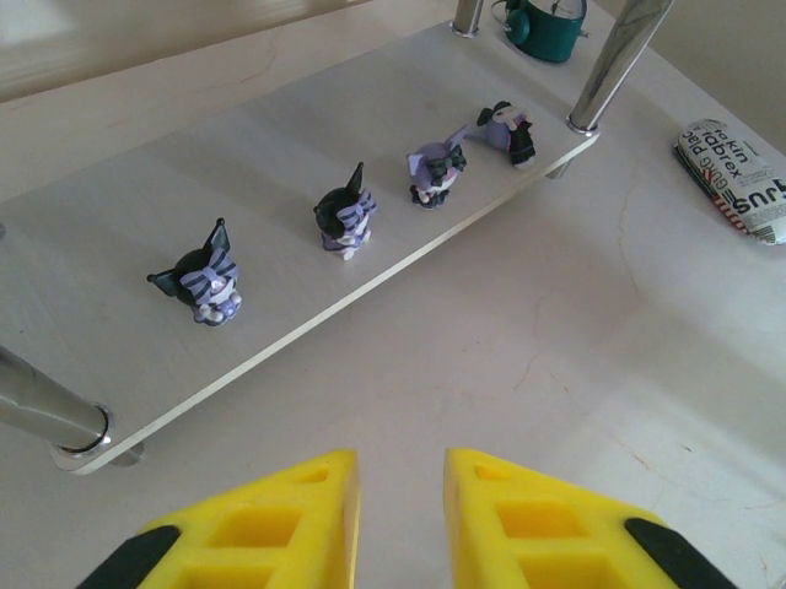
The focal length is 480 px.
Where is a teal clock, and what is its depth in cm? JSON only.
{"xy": [547, 23], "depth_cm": 55.5}
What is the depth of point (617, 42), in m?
0.383
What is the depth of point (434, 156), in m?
0.337
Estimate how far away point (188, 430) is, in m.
0.340
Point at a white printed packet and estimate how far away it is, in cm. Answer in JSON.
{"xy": [730, 177], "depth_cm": 49.6}
